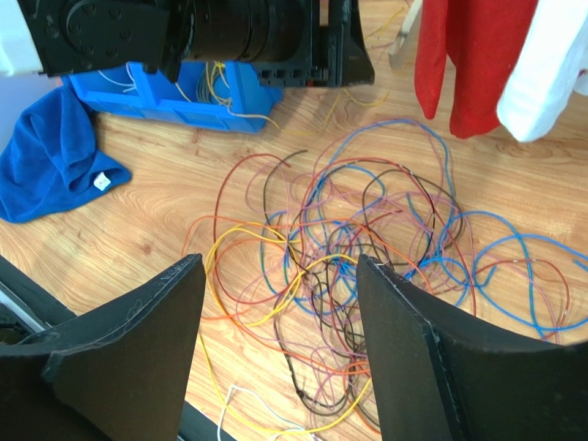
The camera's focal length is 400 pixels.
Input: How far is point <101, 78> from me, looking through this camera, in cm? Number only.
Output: 57.2
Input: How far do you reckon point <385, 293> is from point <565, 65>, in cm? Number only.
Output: 11.1
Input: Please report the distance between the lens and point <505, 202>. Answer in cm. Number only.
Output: 36.4
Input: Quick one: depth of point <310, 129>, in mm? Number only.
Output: 472
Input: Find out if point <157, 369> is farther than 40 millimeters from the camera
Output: Yes
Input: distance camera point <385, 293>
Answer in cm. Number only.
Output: 10.6
